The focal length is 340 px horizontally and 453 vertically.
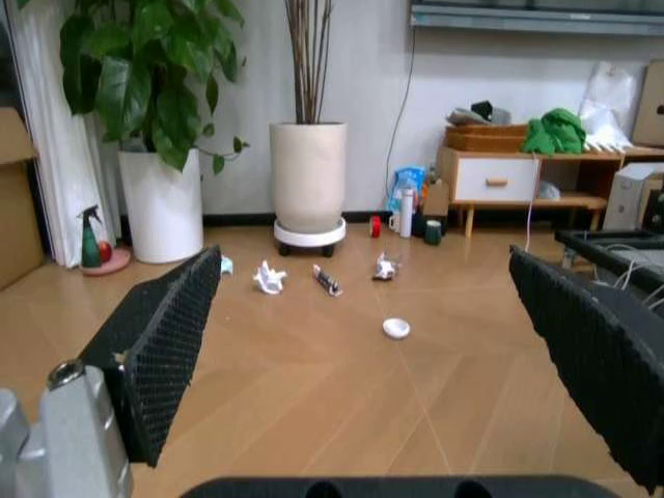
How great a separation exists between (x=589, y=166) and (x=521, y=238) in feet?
2.098

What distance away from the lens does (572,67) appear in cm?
215.5

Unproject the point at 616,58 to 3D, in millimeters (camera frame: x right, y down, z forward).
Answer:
(1888, -944, 2159)

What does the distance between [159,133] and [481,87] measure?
74.76 inches

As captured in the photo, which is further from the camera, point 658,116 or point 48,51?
point 658,116

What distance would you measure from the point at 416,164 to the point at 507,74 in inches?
28.50

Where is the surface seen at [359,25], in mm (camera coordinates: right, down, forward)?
(185, -1000, 1962)

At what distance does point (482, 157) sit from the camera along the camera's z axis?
1.891 m

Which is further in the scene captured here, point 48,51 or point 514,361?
point 48,51

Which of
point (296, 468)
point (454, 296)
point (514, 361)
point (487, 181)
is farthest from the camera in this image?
point (487, 181)

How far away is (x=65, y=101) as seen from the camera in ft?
4.882

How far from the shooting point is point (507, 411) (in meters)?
0.895

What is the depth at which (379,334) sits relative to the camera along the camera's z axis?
1181 mm

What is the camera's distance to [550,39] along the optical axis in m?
2.106

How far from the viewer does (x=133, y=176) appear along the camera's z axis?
1552 mm

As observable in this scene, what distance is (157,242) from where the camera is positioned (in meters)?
1.623

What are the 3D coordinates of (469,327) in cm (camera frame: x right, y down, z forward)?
(52.3, 21.1, 123.0)

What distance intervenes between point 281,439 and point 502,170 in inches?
67.58

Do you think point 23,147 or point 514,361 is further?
point 23,147

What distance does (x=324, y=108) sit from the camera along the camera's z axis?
205.1 centimetres

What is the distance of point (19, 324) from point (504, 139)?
2.351 metres

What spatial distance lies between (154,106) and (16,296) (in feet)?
2.688

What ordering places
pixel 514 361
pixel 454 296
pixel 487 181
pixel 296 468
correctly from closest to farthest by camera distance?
pixel 296 468, pixel 514 361, pixel 454 296, pixel 487 181
